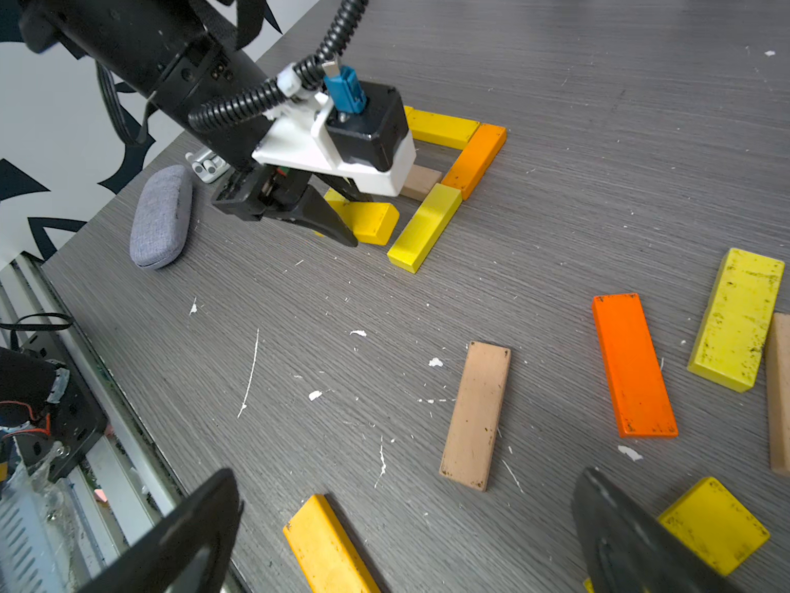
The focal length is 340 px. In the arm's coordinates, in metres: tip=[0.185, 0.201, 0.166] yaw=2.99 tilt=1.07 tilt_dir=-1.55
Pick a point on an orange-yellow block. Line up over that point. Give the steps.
Orange-yellow block: pixel (644, 411)
Going straight down, the gripper lands at: (488, 509)
Gap right in the picture ≈ 0.101 m
Gap up in the picture ≈ 0.048 m
Picture right, in the arm's axes = (cos(yaw), sin(yaw)) = (cos(2.99), sin(2.99)) = (-0.989, 0.151)
Picture up, in the arm's axes = (-sin(yaw), cos(yaw)) = (-0.151, -0.989)
Move = gap right * picture right + gap up * picture up = 0.101 * (-0.989, 0.151) + 0.048 * (-0.151, -0.989) = (-0.107, -0.032) m
Target = tip + move = (0.185, 0.201) + (-0.107, -0.032) = (0.078, 0.169) m
Length of the move = sqrt((-0.107)^2 + (-0.032)^2) = 0.112 m
Lined up before the move (within 0.02 m)? 0.112 >= 0.02, so no
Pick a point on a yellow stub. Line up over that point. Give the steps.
Yellow stub: pixel (726, 354)
Going straight down, the gripper lands at: (488, 509)
Gap right in the picture ≈ 0.155 m
Gap up in the picture ≈ 0.076 m
Picture right, in the arm's axes = (cos(yaw), sin(yaw)) = (cos(2.99), sin(2.99)) = (-0.989, 0.151)
Picture up, in the arm's axes = (-sin(yaw), cos(yaw)) = (-0.151, -0.989)
Move = gap right * picture right + gap up * picture up = 0.155 * (-0.989, 0.151) + 0.076 * (-0.151, -0.989) = (-0.165, -0.052) m
Target = tip + move = (0.185, 0.201) + (-0.165, -0.052) = (0.020, 0.149) m
Length of the move = sqrt((-0.165)^2 + (-0.052)^2) = 0.173 m
Lined up before the move (within 0.02 m)? 0.173 >= 0.02, so no
